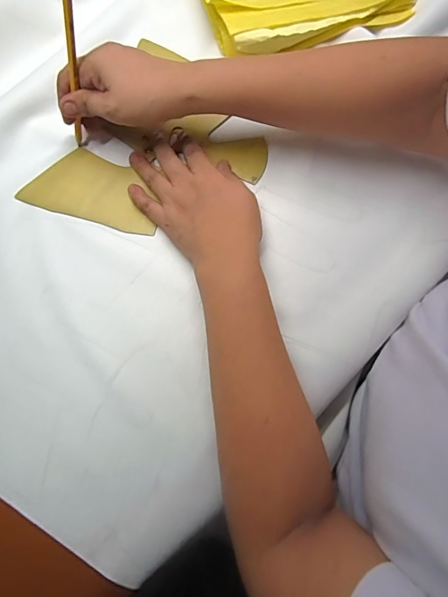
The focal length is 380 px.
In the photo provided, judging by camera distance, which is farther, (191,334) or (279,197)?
(279,197)

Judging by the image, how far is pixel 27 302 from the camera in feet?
1.168

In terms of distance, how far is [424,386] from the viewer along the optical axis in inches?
10.50

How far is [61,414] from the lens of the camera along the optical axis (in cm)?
33.1

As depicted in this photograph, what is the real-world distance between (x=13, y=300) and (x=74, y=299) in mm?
60

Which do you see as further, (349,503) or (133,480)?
(349,503)

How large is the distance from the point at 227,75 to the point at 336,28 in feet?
0.591

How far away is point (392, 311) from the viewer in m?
0.358

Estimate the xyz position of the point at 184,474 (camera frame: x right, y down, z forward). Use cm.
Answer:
(-3.3, 14.0, 31.7)

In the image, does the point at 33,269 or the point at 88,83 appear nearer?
the point at 88,83

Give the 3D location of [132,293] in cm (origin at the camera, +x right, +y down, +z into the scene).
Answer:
(-8.7, -0.5, 35.6)

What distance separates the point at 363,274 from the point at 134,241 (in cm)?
21.8

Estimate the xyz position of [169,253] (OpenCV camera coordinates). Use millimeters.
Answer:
(-53, -44, 364)

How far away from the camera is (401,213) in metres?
0.370

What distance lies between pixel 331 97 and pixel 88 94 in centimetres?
21.0

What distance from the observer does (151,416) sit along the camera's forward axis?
32.8cm

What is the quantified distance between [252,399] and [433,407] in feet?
0.366

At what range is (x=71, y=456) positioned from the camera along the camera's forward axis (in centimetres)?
32.1

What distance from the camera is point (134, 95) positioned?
12.18 inches

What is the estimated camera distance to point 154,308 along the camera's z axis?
13.85 inches

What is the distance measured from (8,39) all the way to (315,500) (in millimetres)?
507
